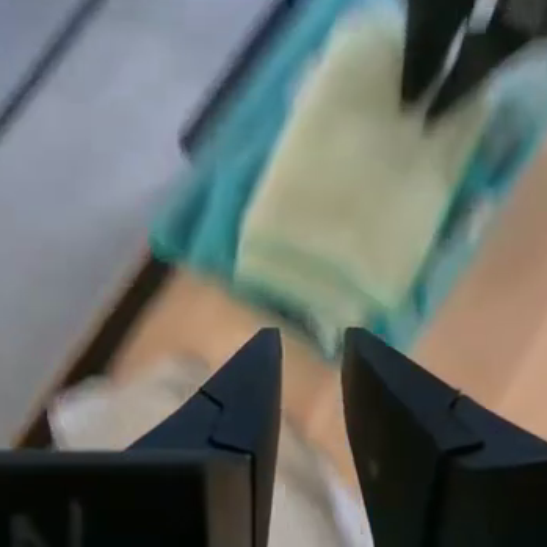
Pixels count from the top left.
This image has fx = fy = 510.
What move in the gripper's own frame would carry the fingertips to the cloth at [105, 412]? 12.5 cm left, 16.5 cm down, 20.9 cm forward.
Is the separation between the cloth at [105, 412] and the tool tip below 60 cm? Yes.
